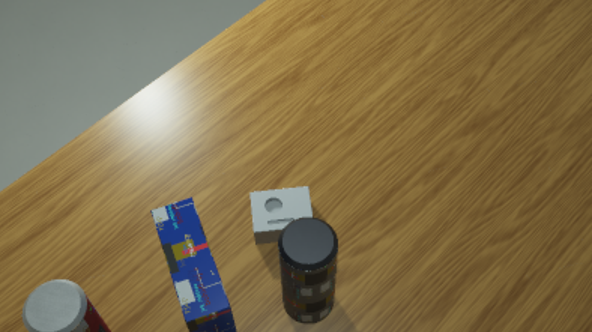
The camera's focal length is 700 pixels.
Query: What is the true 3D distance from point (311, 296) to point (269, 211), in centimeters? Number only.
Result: 14.1
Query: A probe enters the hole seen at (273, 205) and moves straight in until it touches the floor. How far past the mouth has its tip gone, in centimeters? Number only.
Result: 0.7
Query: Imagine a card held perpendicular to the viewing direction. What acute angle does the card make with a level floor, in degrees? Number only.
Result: 34
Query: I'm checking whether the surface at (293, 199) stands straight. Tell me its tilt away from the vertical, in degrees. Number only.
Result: 90
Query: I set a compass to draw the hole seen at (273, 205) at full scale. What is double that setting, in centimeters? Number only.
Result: 2.0
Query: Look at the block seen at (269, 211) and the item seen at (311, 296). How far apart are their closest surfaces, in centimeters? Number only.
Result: 4.7
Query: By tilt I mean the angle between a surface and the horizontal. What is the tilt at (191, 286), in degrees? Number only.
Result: 0
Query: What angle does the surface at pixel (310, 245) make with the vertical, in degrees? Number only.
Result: 90
